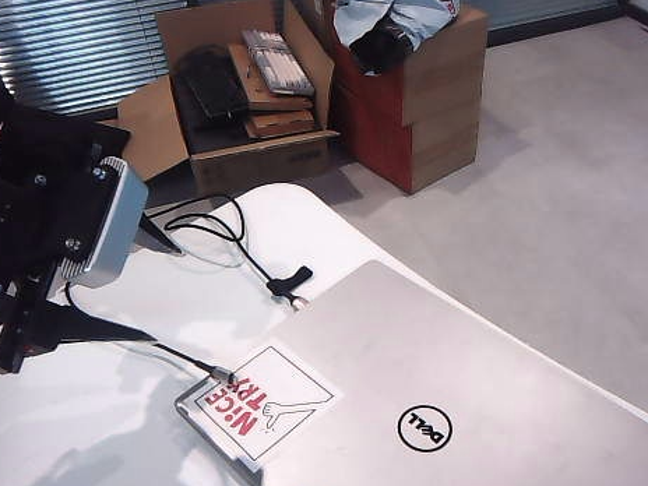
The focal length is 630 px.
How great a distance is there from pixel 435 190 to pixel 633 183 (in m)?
0.573

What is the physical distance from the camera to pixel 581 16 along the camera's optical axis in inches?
104.38

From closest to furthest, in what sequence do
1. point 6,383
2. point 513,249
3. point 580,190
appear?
point 6,383 < point 513,249 < point 580,190

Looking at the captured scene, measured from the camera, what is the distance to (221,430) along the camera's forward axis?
47.3 cm

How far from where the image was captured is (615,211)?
1715 mm

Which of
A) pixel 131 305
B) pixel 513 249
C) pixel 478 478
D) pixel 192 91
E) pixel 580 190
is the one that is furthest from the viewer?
pixel 192 91

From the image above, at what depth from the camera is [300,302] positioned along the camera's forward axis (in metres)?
0.581

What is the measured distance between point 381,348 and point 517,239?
1239 millimetres

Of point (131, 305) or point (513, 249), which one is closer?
point (131, 305)

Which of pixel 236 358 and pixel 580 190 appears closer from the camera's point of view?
pixel 236 358

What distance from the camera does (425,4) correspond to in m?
1.562

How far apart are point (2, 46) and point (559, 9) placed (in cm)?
206.2

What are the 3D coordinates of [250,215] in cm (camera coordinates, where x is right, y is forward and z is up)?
(-8.0, 70.9, 3.0)

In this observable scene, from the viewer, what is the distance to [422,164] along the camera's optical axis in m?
1.820

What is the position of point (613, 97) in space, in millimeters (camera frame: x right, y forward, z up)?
(1016, 2202, 512)

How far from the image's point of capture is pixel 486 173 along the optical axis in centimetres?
190.8

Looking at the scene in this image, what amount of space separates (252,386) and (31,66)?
193.9 centimetres

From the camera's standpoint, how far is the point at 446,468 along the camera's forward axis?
0.430 metres

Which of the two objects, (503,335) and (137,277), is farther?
(137,277)

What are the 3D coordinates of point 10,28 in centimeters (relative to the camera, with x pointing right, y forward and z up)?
(-94.0, 202.4, 64.2)

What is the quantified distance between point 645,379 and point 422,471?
1055mm

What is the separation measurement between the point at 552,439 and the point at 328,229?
32.6cm

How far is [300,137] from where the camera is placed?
6.156 feet
